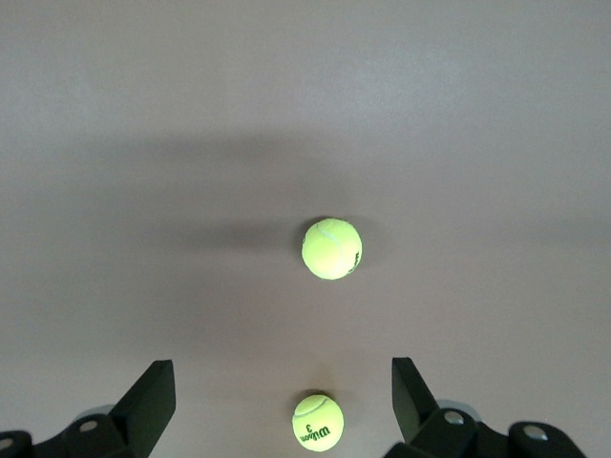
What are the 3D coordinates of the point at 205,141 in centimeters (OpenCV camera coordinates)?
(-11.4, -10.0, 41.3)

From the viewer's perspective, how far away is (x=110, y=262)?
18.11 inches

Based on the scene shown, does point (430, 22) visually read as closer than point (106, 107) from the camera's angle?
Yes

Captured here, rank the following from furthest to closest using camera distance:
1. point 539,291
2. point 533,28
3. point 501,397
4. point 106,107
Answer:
point 501,397, point 539,291, point 106,107, point 533,28

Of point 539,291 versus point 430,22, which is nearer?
point 430,22

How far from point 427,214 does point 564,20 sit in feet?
0.77

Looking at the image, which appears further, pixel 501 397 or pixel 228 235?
pixel 501 397

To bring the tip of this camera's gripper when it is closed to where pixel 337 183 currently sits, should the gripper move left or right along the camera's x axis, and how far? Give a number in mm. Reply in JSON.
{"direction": "right", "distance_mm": 45}

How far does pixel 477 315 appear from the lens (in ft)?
1.54

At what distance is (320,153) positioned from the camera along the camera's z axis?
414 millimetres

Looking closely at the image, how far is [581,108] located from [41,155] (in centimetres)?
60.3

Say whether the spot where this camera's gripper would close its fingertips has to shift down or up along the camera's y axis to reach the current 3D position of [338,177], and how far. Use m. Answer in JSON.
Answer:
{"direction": "up", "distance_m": 0.120}

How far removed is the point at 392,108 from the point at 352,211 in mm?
122

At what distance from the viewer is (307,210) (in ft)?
1.43

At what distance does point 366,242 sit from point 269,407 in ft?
0.92

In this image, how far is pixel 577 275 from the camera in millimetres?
449

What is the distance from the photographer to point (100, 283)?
46.9 centimetres

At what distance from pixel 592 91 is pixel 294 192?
0.34 meters

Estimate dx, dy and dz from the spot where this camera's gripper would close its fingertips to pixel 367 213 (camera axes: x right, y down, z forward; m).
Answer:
(0.080, -0.080, 0.270)

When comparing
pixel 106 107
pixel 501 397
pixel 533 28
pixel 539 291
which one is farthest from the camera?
pixel 501 397

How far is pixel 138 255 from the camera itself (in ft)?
1.50

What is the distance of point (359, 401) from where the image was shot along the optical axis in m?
0.52

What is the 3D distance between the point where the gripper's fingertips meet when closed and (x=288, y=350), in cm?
34.5

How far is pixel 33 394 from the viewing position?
0.52 m

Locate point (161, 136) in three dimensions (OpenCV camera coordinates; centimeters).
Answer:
(-16.4, -10.5, 41.3)

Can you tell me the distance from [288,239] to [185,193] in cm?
13.3

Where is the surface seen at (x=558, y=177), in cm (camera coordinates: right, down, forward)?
(28.4, -6.0, 41.5)
